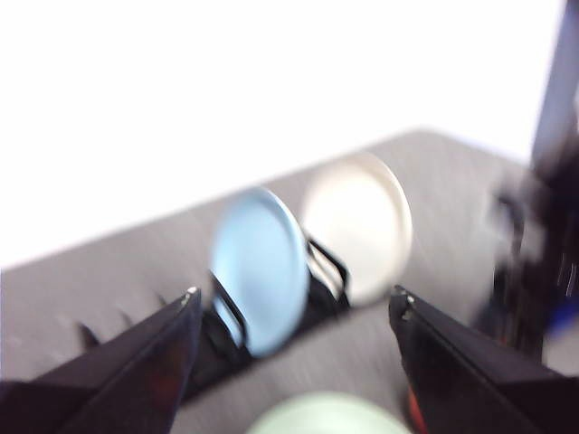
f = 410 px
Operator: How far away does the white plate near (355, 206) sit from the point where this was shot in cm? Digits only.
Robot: 62.0
